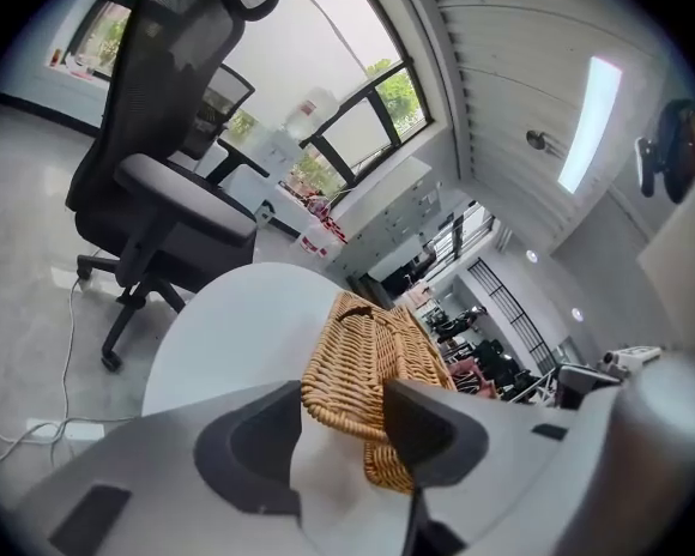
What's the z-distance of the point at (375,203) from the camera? 87.6 in from the camera.
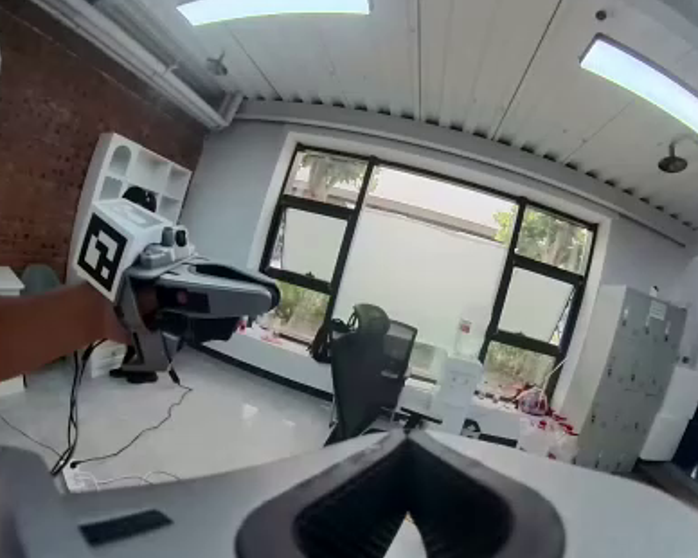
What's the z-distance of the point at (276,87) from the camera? 103.4 in from the camera.
